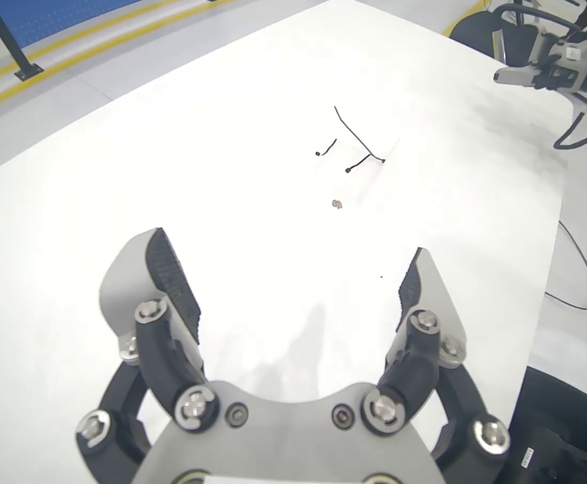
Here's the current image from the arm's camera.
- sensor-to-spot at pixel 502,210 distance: 0.318 m.
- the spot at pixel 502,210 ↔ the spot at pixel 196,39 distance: 2.115 m.
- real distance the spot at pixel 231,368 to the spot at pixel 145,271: 0.148 m.
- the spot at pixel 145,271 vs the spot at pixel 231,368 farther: The spot at pixel 231,368.
